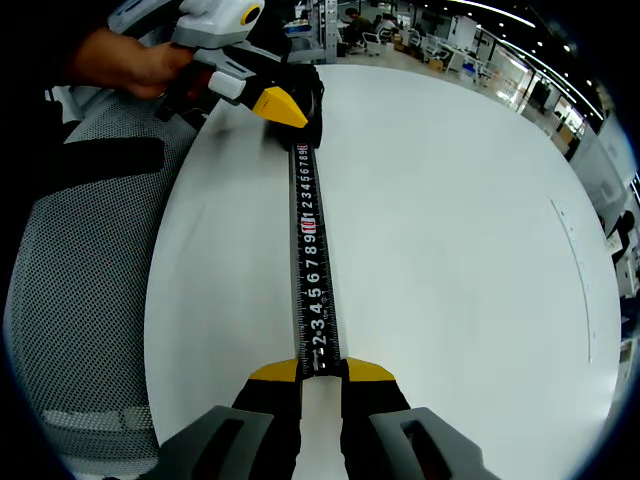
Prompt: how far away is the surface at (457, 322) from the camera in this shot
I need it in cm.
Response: 13.4 cm

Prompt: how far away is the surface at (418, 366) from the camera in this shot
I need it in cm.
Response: 12.3 cm

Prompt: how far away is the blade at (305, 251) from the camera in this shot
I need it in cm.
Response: 13.5 cm

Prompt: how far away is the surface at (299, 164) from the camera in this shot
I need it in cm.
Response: 17.4 cm

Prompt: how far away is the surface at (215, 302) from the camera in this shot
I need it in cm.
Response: 14.4 cm

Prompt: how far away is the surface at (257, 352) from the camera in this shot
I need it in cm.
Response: 13.0 cm

